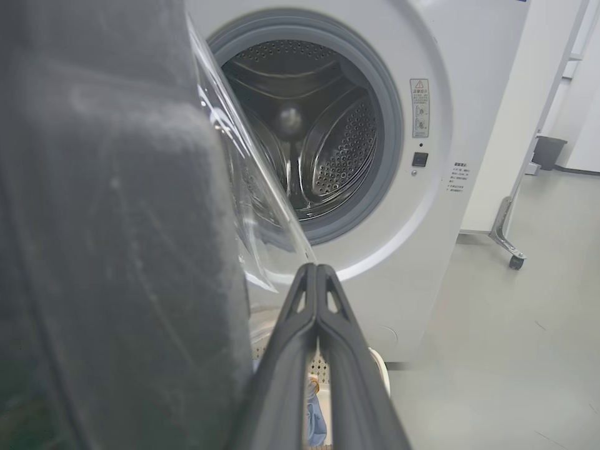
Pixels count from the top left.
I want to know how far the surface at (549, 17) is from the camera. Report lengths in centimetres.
90.4 cm
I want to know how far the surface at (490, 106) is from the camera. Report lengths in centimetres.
42.1 cm
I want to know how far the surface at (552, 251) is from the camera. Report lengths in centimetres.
126.4 cm
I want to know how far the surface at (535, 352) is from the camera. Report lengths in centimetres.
72.8 cm
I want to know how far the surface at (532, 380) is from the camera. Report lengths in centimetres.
64.9 cm
